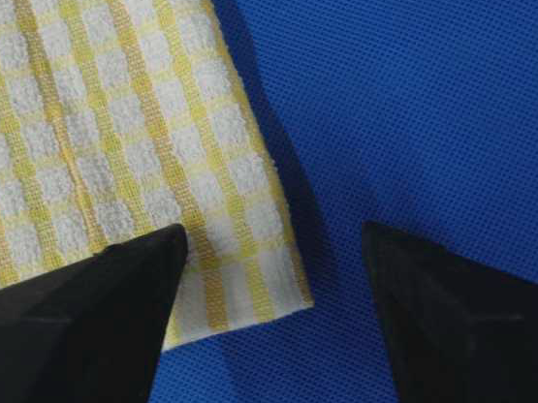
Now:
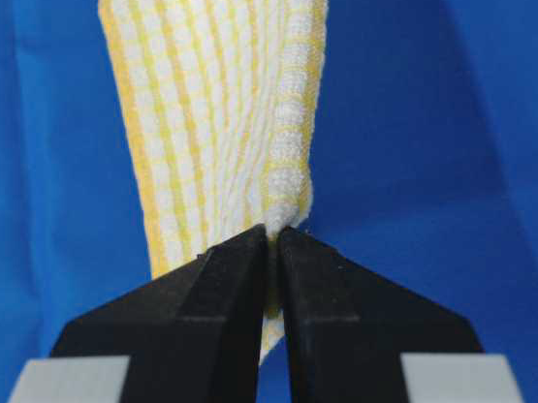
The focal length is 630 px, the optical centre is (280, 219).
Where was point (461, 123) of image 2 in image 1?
out of view
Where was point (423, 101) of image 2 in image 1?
out of view
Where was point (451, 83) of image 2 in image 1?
out of view
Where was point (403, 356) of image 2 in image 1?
on the gripper
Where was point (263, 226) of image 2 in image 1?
on the gripper
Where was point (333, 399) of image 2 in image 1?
on the gripper
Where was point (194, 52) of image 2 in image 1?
out of view
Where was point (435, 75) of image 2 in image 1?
out of view
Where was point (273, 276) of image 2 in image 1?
on the gripper
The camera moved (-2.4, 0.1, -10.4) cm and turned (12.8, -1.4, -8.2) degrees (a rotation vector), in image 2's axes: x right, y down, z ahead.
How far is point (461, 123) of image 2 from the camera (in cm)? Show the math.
In image 1: out of view, so can't triangulate
Depth by eye ≈ 29.3 cm
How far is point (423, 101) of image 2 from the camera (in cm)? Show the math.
In image 1: out of view, so can't triangulate
Depth by eye ≈ 29.8 cm
